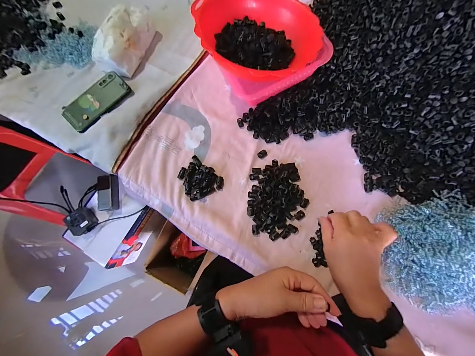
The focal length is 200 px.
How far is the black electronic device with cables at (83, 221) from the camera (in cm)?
72.4
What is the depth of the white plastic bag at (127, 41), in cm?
49.6
